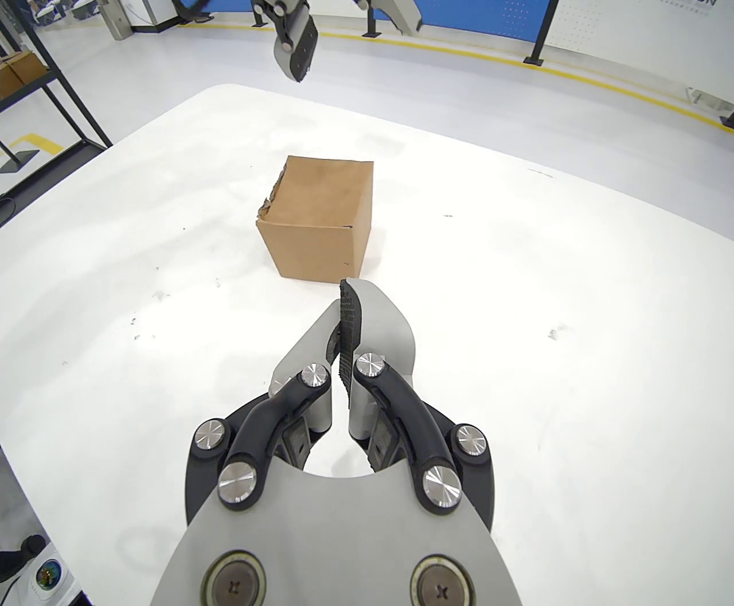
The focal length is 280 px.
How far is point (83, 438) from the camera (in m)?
0.217
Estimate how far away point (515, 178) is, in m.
0.339
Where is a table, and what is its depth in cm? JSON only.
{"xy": [516, 287], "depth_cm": 26.2}
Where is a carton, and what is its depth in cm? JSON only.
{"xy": [317, 228], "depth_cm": 21.7}
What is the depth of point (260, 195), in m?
0.357
